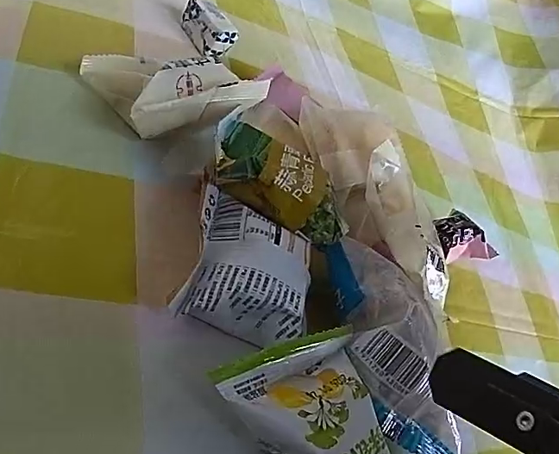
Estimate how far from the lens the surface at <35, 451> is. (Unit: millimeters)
130 mm.

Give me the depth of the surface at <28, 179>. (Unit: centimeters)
18.0 cm.

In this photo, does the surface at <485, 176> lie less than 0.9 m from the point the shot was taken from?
Yes.

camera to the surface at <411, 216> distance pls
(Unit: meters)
0.224 m.

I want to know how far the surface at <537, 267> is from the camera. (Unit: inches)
15.9 in.

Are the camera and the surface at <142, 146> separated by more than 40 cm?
No.

